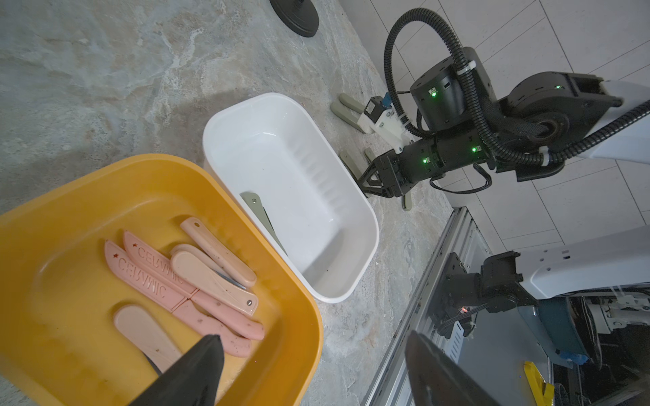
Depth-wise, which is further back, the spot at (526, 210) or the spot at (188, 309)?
spot at (526, 210)

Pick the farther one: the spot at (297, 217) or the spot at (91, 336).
spot at (297, 217)

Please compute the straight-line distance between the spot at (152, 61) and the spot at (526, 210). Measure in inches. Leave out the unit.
32.6

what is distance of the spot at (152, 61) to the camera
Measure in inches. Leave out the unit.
10.8

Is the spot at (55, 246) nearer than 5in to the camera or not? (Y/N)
N

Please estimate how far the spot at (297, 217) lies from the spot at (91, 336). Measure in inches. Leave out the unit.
9.0

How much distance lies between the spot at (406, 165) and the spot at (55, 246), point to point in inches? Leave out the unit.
15.2

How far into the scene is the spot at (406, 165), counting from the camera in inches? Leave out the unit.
13.4

